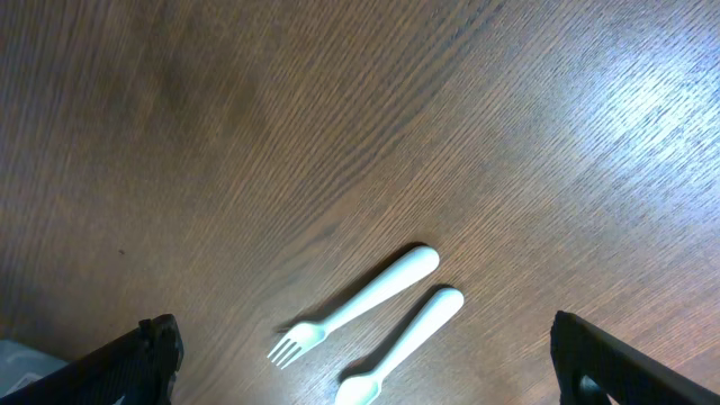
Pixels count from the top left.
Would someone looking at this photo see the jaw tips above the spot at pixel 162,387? yes
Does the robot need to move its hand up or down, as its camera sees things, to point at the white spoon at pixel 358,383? down
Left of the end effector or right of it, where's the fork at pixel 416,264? right
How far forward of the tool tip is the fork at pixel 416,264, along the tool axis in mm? about 134 millimeters
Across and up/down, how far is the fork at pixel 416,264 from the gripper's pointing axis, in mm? 40 millimeters right; 70 millimeters down
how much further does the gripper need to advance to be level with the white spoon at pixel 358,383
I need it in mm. about 142 millimeters
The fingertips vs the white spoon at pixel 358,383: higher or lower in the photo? higher
